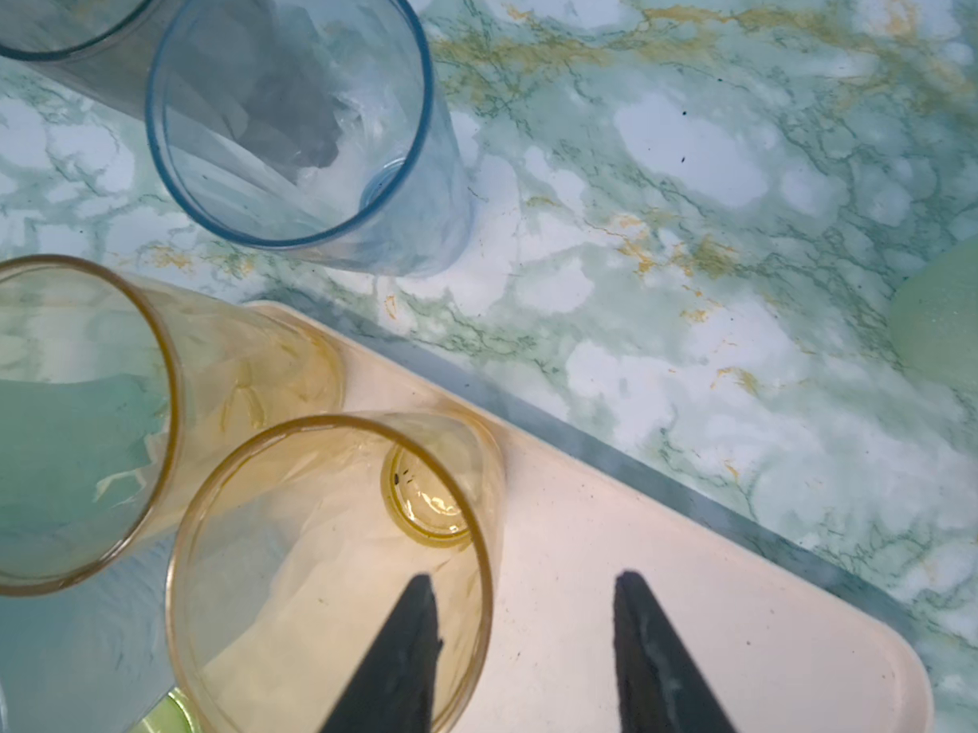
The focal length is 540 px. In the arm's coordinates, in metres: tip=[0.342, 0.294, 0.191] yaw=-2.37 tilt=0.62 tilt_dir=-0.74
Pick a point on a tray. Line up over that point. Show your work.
Tray: pixel (672, 630)
Where the gripper would land: (525, 467)
Error right in the image ≈ 0.025 m
Error up in the image ≈ 0.002 m
Image right, in the arm's axes = (cos(yaw), sin(yaw)) = (cos(-2.37), sin(-2.37)) = (-0.717, -0.697)
Image up, in the arm's axes = (-sin(yaw), cos(yaw)) = (0.697, -0.717)
Move = error right * image right + error up * image up = 0.025 * (-0.717, -0.697) + 0.002 * (0.697, -0.717) = (-0.017, -0.019) m
Target = tip + move = (0.342, 0.294) + (-0.017, -0.019) = (0.325, 0.275) m
Distance to move = sqrt((-0.017)^2 + (-0.019)^2) = 0.025 m
Lined up already (within 0.02 m)? 0.025 >= 0.02, so no
